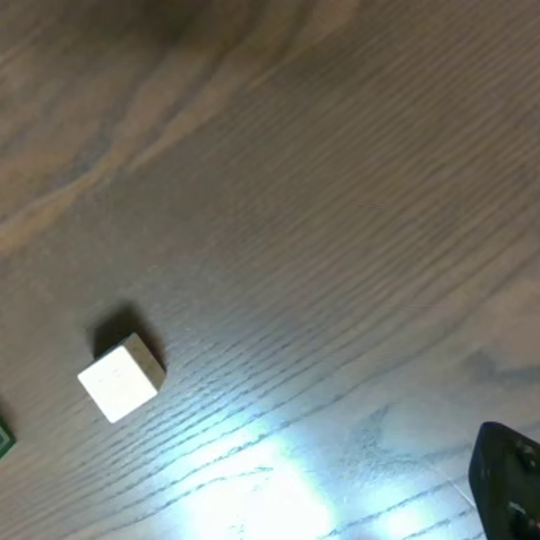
1. Is the block at [125, 373] offset to the left relative to the end effector?
Yes.
2. Hey, if I nudge the gripper 8 cm forward, are the fingertips going to end up past the block at [125, 373]?
No.
